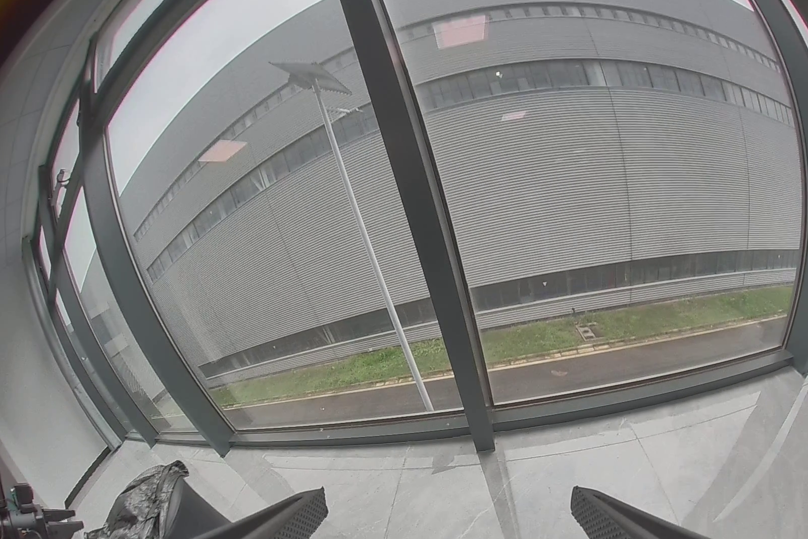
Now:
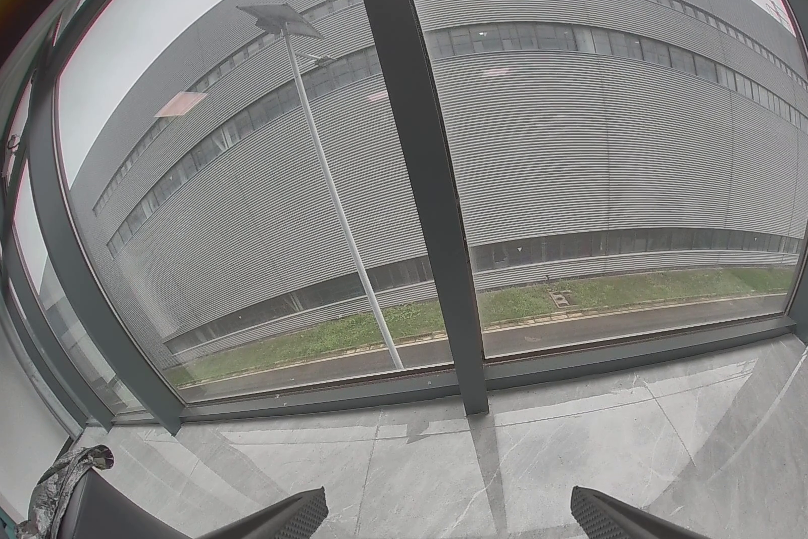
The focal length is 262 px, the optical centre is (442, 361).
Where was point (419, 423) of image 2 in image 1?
[445, 456]
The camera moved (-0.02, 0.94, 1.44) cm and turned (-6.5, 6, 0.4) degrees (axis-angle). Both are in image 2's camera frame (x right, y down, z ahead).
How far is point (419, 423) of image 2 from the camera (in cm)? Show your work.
In image 1: (445, 456)
Lens distortion: small
With the camera's turn undone = (445, 456) rotated by (6.5, -6, -0.4) degrees = (418, 424)
Shift in x = 418 - 419 = -1 px, too small to triangulate
Depth ≈ 72.2 cm
